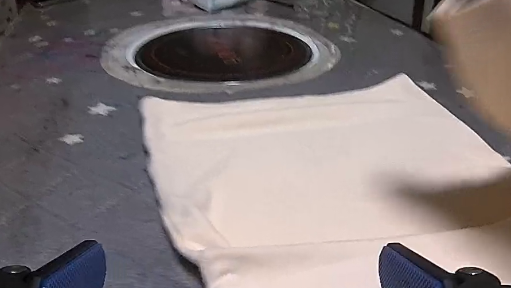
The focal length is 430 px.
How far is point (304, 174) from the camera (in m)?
0.304
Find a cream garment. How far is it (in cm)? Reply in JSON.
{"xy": [286, 198], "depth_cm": 28.1}
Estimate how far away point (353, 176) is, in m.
0.303
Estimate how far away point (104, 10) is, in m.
0.775
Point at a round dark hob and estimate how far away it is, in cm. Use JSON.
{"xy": [222, 52], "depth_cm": 56.2}
